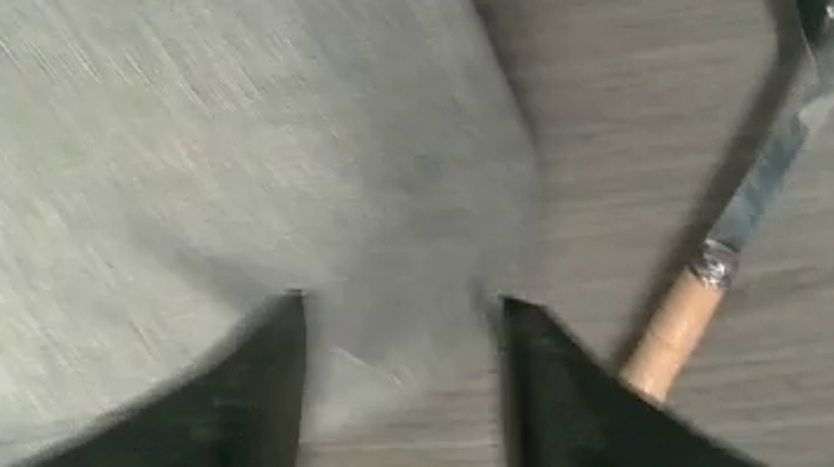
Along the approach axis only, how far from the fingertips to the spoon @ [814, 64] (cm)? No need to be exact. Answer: About 5 cm.
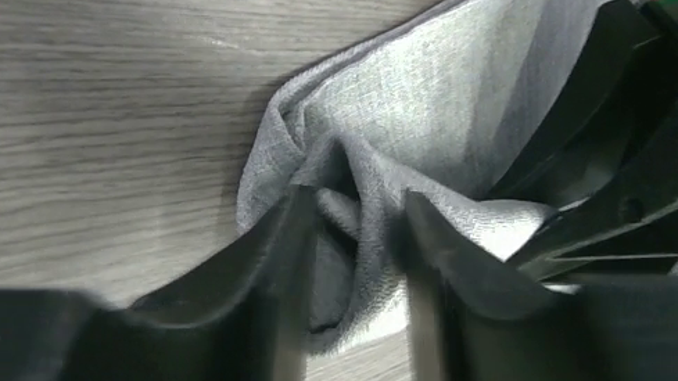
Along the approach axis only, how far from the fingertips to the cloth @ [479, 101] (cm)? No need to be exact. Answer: About 7 cm.
